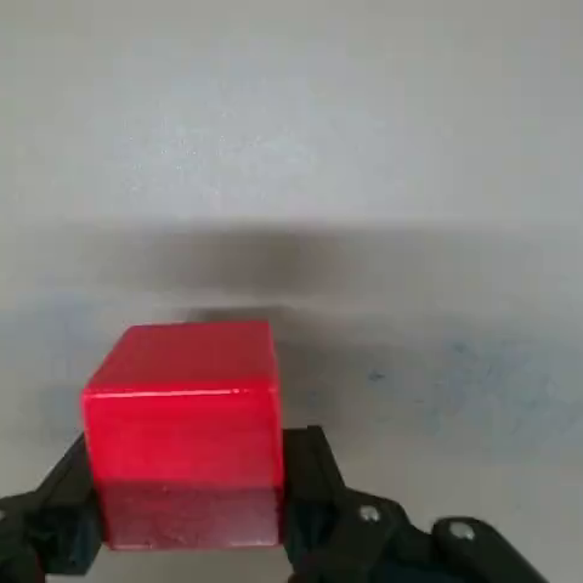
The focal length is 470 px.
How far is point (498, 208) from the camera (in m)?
0.21
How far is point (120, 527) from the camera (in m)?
0.12
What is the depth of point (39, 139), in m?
0.21
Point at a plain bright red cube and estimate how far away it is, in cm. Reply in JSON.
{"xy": [182, 409], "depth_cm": 11.0}
